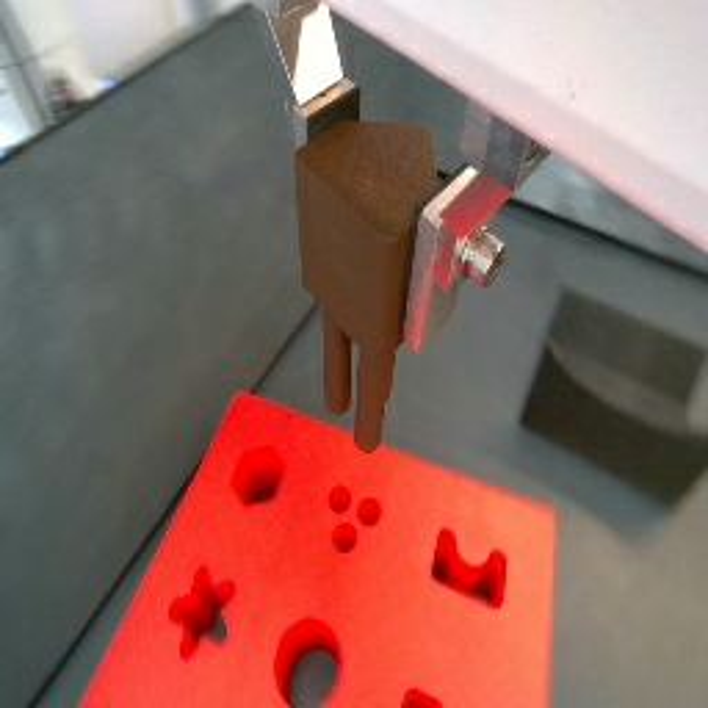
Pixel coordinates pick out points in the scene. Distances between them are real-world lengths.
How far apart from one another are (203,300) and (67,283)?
0.10 metres

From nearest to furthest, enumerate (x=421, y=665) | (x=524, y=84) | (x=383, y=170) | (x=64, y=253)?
(x=524, y=84), (x=383, y=170), (x=421, y=665), (x=64, y=253)

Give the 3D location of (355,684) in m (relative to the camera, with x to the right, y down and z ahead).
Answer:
(0.005, 0.131, 0.229)

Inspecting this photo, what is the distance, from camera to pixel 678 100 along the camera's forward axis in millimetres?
58

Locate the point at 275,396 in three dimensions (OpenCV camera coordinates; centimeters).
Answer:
(-6.3, 2.7, 38.7)

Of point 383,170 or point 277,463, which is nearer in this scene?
point 383,170

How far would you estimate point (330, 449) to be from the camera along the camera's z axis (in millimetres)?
301

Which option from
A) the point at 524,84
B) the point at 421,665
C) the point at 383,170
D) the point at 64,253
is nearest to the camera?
the point at 524,84

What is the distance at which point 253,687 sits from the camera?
23.0cm

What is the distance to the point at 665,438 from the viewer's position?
0.962 ft

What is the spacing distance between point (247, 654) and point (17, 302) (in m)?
0.23

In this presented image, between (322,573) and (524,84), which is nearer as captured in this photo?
(524,84)

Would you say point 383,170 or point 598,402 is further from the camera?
point 598,402

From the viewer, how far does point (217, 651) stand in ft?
0.78

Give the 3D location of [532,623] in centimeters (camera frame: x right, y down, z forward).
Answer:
(10.4, 11.2, 24.0)

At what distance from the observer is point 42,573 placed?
0.28 meters

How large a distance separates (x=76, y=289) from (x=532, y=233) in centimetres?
44.9

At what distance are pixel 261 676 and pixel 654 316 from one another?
426 millimetres

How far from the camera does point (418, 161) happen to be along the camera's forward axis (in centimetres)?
12.7

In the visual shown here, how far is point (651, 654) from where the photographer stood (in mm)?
275

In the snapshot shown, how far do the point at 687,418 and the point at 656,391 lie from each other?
26 mm

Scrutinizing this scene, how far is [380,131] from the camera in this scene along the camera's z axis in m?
0.13

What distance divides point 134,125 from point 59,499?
21.9 cm
